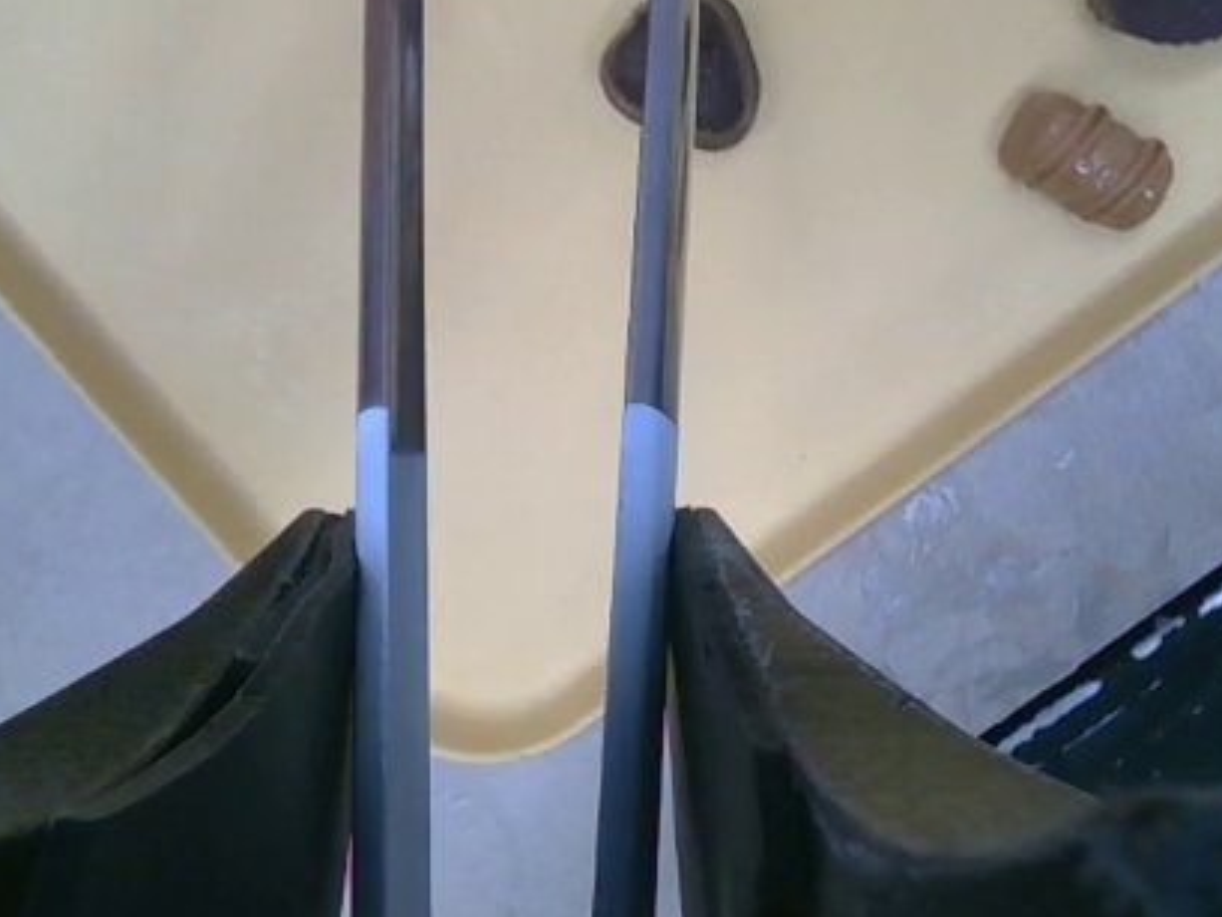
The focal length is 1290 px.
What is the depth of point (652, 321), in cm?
14.3
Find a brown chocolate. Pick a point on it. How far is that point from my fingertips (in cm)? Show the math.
Where the fingertips would meet: at (519, 537), depth ≈ 14.8 cm
Brown chocolate: at (1074, 150), depth ≈ 25.4 cm
Ahead = object depth - fingertip depth = 25.4 - 14.8 = 10.6 cm
Right of the fingertips ≈ 10.4 cm
Down from the fingertips ≈ -5.8 cm
Straight-line distance = √(ahead² + right² + down²) = √(10.6² + 10.4² + (-5.8)²) = 15.9 cm
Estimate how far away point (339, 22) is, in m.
0.27
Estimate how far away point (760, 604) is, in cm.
11.0
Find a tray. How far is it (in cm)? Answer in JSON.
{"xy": [106, 7], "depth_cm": 26.8}
